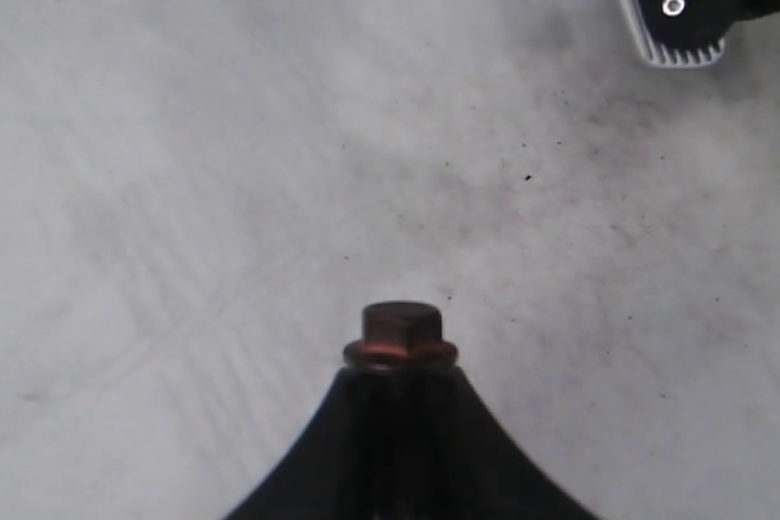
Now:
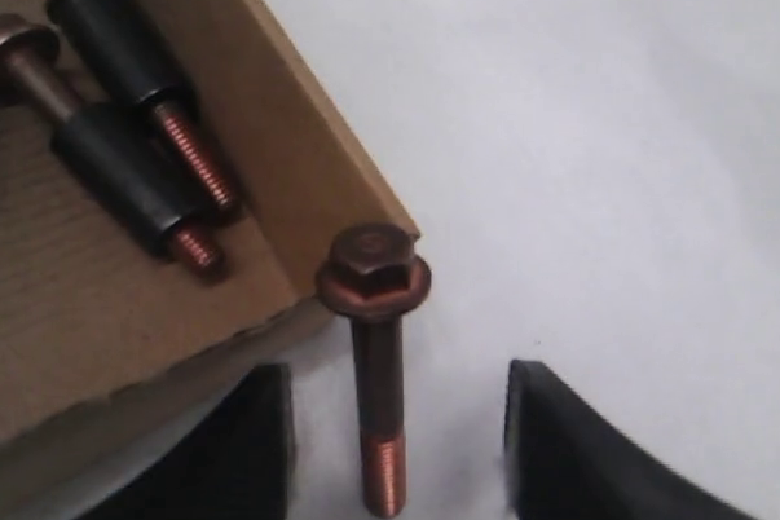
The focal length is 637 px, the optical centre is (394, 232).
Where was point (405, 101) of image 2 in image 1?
out of view
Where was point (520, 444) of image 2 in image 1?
on the gripper
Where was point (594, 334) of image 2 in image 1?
out of view
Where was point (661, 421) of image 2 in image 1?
out of view
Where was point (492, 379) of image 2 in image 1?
out of view
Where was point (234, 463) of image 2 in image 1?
on the gripper
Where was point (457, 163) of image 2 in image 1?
out of view
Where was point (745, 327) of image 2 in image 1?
out of view
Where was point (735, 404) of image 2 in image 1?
out of view
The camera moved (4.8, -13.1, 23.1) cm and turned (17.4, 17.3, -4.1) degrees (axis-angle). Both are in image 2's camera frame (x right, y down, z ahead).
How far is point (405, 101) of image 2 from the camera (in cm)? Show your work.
In image 1: out of view, so can't triangulate
Depth ≈ 21.0 cm
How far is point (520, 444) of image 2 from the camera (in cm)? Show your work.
In image 1: it moves with the camera, so can't triangulate
Depth ≈ 11.3 cm
